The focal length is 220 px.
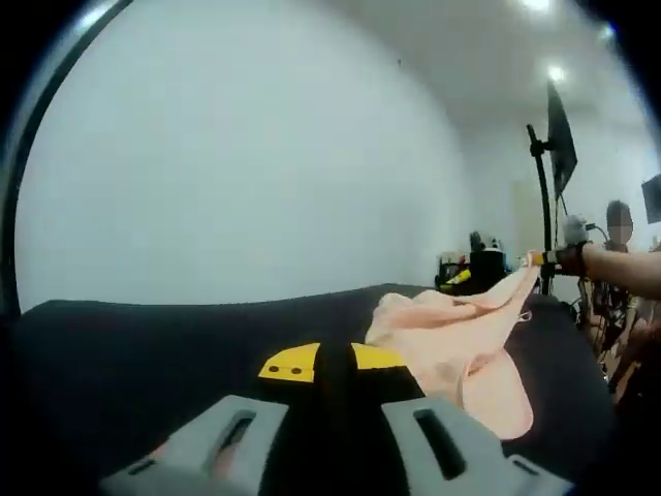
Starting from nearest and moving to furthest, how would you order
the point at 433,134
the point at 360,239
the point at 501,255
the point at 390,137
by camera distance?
the point at 501,255 < the point at 360,239 < the point at 390,137 < the point at 433,134

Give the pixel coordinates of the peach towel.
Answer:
[465, 341]

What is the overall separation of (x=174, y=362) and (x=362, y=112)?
1.009 meters

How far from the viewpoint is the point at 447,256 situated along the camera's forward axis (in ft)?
4.266

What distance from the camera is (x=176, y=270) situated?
38.7 cm

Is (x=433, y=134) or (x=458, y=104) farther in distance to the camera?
(x=458, y=104)

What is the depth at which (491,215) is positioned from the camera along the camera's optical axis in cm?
186.6

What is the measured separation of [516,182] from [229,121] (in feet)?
8.266

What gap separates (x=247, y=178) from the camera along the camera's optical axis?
0.505 metres

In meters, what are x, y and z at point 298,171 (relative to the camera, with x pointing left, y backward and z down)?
(0.110, -0.612, -0.229)

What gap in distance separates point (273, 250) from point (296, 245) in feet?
0.251

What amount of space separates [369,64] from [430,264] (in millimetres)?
1212

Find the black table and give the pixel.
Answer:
(155, 341)

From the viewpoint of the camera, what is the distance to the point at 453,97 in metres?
1.601

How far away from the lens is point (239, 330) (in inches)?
12.08

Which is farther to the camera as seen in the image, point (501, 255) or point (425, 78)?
point (425, 78)

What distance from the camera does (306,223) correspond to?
63.3 centimetres

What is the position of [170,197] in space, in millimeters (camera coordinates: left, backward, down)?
(368, -375, -113)

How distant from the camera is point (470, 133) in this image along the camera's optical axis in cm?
183.4
